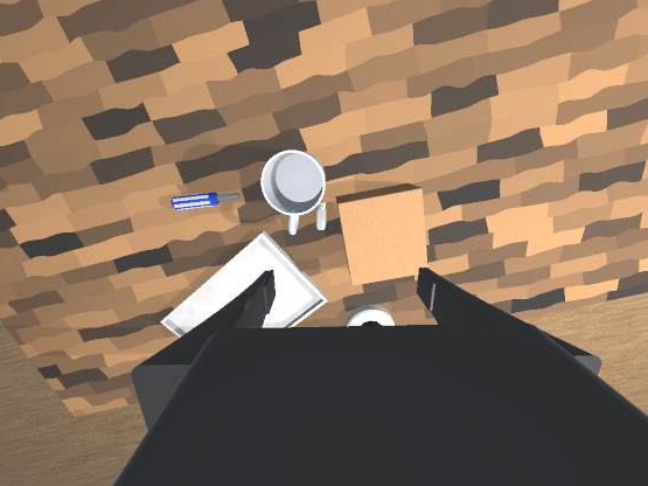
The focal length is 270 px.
1. How far are the mug at [293, 184] and the screwdriver at [201, 200] from each other in meters? Answer in a sentence.
The vector from the mug at [293, 184] to the screwdriver at [201, 200] has a length of 0.141m.
2. Would the mug at [293, 184] be more than 0.75m from the camera in this shot? (yes/no)
No
3. Find the real distance, not the image one, between the USB stick at [321, 216] and the tray at [238, 276]. I need it in meters. Answer in a sentence.
Going straight from the USB stick at [321, 216] to the tray at [238, 276] covers 0.180m.
4. Estimate how far the box at [383, 233] lies from the surface at [461, 61] in the physical scene. I need it in meters. Answer in a sentence.
The real-world distance between the surface at [461, 61] and the box at [383, 233] is approximately 0.260m.
5. What distance is the box at [383, 233] from the camera at in meters? Answer in a sentence.
The distance between the lens and the box at [383, 233] is 0.372m.
6. Give the depth of the USB stick at [321, 216] relative to the camera. I need it in meters. Answer in a sentence.
Measured from the camera, the USB stick at [321, 216] is 0.426m away.
